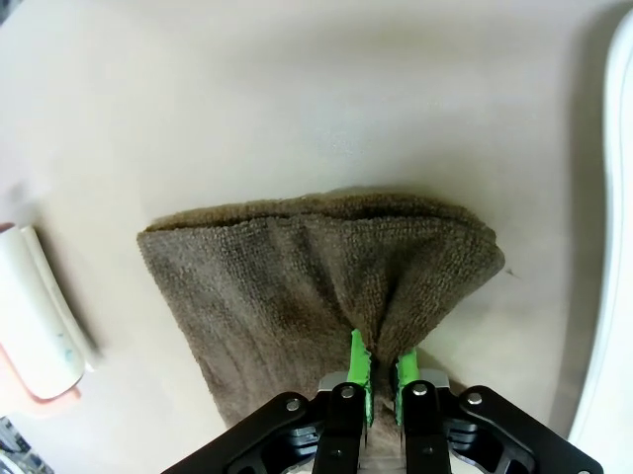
| the surface at (301, 292) vs the surface at (531, 98) nearer | the surface at (531, 98) |
| camera depth of the surface at (550, 14) | 87 mm |
| measured distance the surface at (550, 14) to the surface at (459, 268) | 100 mm |
| depth to the surface at (494, 202) | 120 mm |
| estimated 3D distance, the surface at (435, 249) to the surface at (494, 202) | 29 mm |
| camera range to the surface at (459, 268) | 119 mm |
| estimated depth of the surface at (245, 145) | 133 mm |
